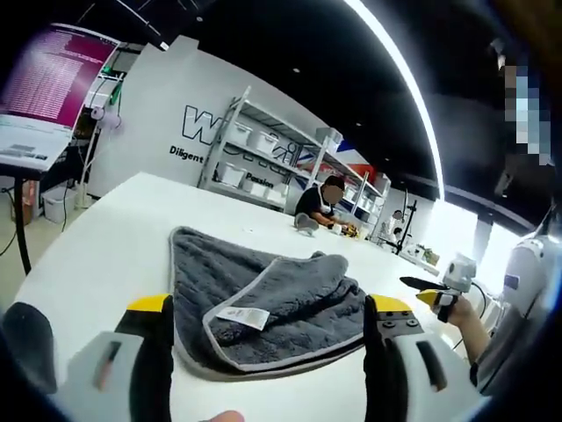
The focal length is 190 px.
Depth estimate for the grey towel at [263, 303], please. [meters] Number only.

0.203

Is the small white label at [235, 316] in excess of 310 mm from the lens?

No.

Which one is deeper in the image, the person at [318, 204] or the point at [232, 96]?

point at [232, 96]

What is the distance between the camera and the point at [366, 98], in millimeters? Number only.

2245

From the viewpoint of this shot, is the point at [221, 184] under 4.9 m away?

Yes.

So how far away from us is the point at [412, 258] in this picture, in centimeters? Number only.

266.0

